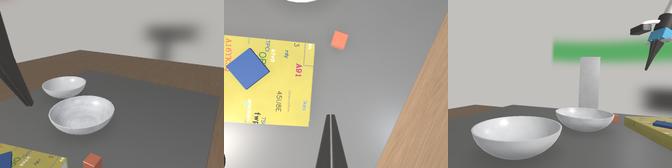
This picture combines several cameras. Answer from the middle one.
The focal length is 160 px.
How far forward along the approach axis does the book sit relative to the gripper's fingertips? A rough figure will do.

6 inches

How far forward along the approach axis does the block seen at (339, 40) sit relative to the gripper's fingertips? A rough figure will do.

8 inches

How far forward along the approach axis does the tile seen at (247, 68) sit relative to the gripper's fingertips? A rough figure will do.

6 inches

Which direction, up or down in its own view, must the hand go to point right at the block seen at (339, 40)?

up

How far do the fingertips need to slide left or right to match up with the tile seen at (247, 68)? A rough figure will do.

6 inches to the left

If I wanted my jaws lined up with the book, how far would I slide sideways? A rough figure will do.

8 inches to the left

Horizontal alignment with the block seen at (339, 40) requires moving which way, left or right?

right

